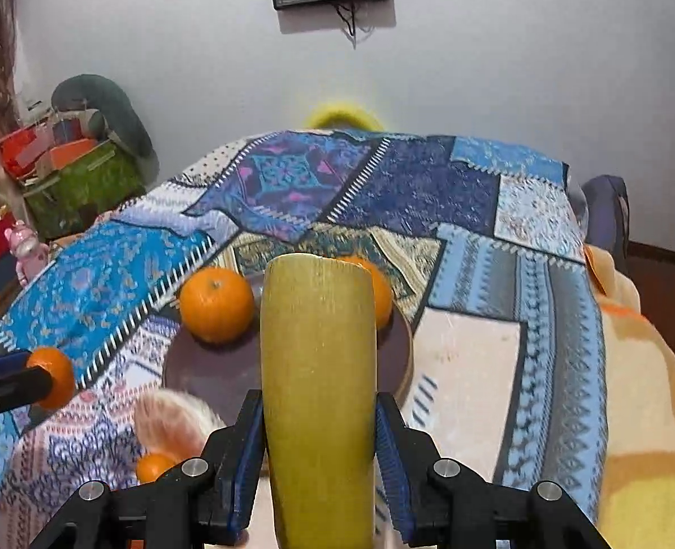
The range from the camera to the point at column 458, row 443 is eight inches.
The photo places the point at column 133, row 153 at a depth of fifty-three inches.
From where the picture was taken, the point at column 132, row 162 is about fifty-five inches away.
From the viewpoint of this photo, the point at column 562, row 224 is fifteen inches away.
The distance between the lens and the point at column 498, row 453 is eight inches.
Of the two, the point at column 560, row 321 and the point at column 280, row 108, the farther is the point at column 280, row 108.
